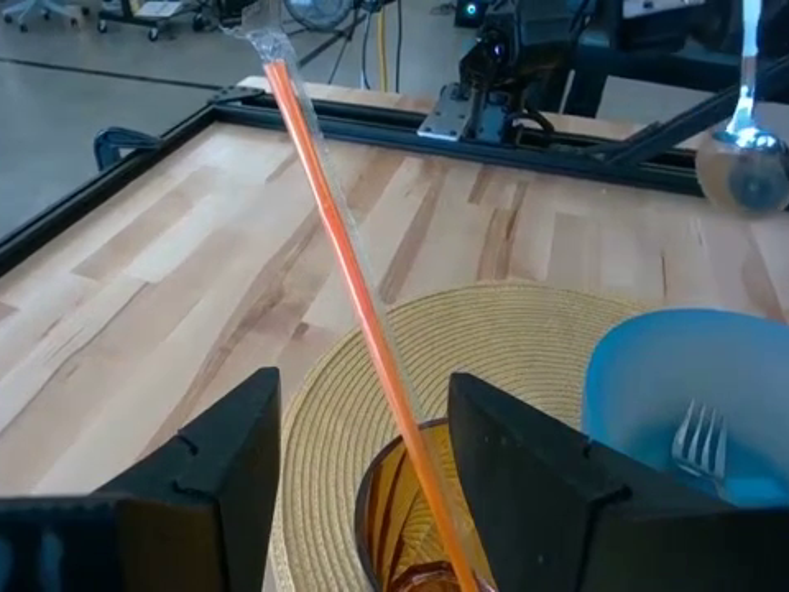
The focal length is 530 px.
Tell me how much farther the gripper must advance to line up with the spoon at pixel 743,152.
approximately 19.7 centimeters

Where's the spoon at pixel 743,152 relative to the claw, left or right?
right

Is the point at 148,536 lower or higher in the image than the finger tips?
lower

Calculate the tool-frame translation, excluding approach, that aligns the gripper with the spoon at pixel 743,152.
21.6 centimeters right / 3.4 centimeters up

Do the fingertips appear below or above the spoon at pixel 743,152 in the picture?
below

